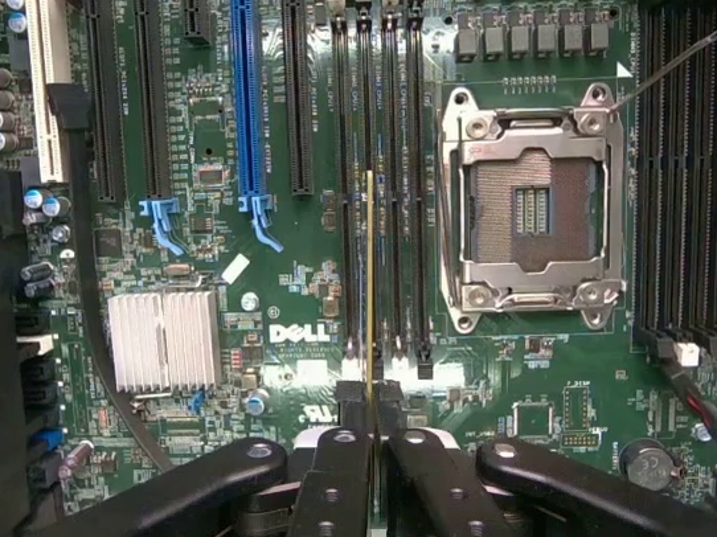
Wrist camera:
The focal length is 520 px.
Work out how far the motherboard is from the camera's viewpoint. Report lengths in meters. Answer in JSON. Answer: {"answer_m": 0.218}
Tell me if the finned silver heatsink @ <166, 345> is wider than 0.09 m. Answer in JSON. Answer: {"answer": false}
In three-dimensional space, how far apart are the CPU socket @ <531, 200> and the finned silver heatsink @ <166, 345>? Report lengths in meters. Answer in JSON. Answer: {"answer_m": 0.167}
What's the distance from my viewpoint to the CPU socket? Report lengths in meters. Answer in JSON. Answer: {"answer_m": 0.217}
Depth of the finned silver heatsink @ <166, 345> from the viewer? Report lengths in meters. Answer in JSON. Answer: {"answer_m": 0.224}
